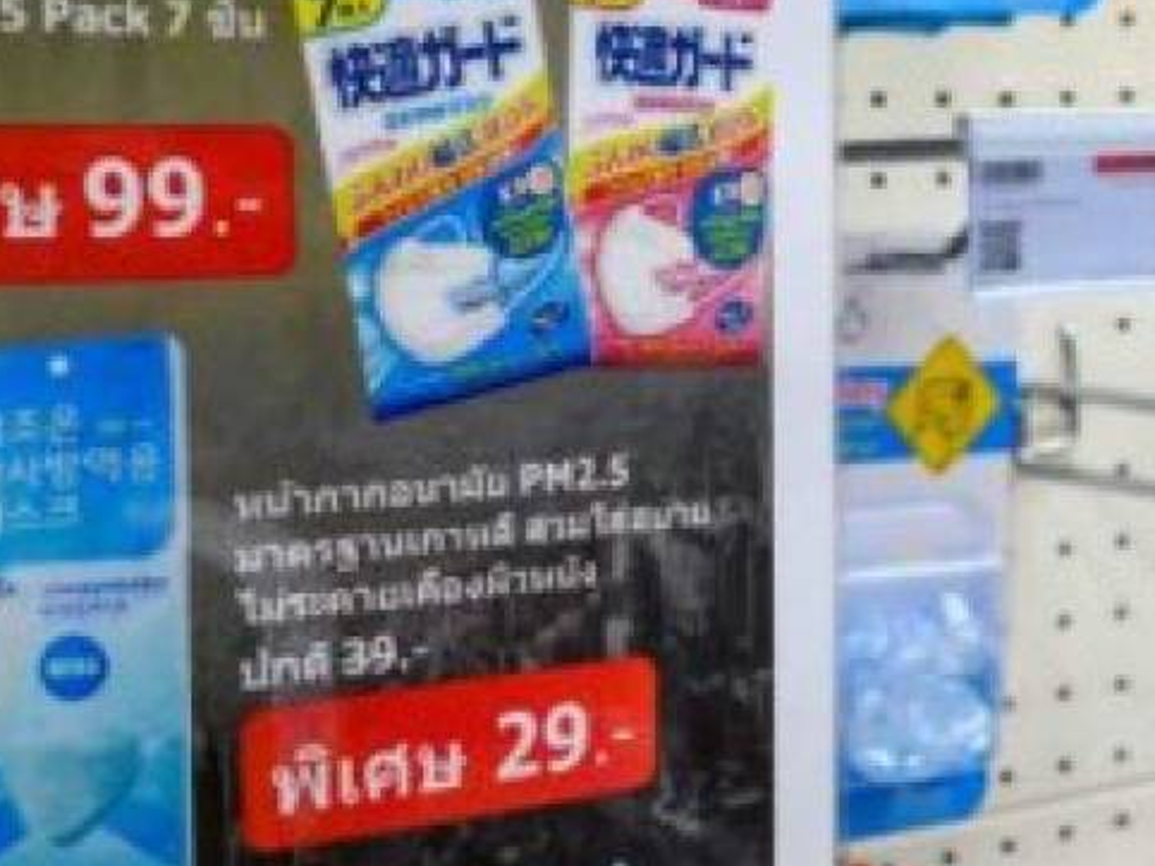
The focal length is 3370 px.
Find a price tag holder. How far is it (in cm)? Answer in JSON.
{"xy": [1094, 199], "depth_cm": 89.2}
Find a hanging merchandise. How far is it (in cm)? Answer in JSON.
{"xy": [919, 537], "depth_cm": 88.9}
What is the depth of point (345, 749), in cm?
63.5
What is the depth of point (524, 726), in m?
0.653
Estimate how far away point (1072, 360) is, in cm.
109.0
